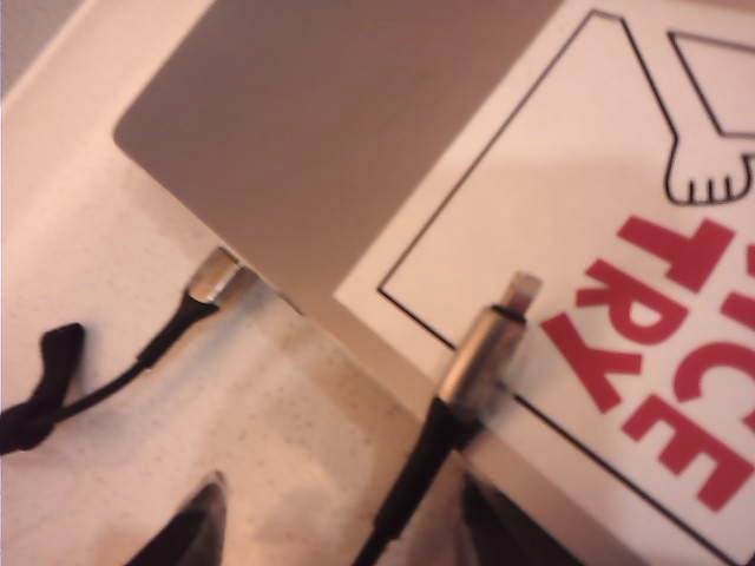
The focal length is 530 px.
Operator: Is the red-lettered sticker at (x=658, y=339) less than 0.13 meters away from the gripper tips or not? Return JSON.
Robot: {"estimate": true}
